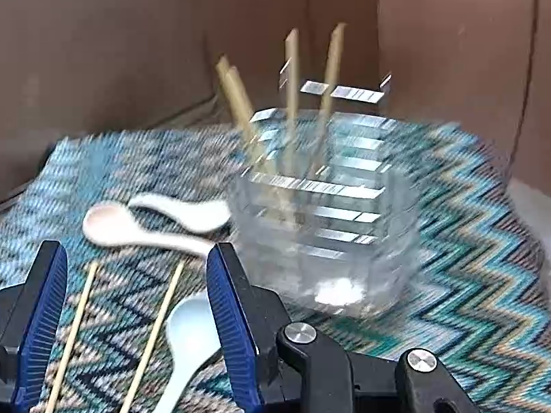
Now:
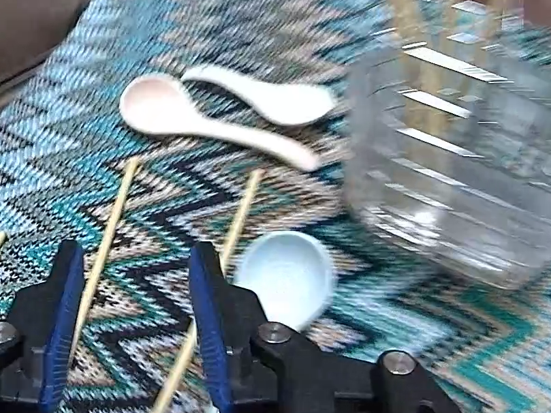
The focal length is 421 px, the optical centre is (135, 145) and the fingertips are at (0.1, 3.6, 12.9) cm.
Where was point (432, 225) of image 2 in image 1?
[295, 281]
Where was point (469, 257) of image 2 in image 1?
[329, 299]
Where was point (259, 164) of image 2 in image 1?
[183, 259]
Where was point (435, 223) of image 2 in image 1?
[296, 279]
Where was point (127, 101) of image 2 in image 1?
[88, 222]
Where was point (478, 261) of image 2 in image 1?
[336, 300]
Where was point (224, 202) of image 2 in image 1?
[159, 285]
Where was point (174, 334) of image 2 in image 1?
[128, 370]
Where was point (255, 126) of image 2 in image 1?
[180, 234]
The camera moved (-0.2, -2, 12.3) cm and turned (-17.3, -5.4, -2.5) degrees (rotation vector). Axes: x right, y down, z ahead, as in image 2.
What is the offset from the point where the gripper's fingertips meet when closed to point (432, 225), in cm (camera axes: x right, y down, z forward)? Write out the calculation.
Same point in image 1: (295, 281)
Lens distortion: too large to triangulate
Estimated depth ≈ 16.1 cm
Right of the camera ≈ 14.1 cm
Down from the camera ≈ 3.8 cm
Offset = (right, down, depth) − fingertips = (14.1, 3.8, 16.1) − (0.1, 3.6, 12.9) = (14.0, 0.2, 3.2) cm
Would the fingertips close on that exact spot? no
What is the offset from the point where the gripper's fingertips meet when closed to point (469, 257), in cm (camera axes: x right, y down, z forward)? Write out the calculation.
Same point in image 1: (329, 299)
Lens distortion: too large to triangulate
Estimated depth ≈ 15.3 cm
Right of the camera ≈ 16.5 cm
Down from the camera ≈ 5.6 cm
Offset = (right, down, depth) − fingertips = (16.5, 5.6, 15.3) − (0.1, 3.6, 12.9) = (16.4, 2.0, 2.4) cm
Would the fingertips close on that exact spot? no
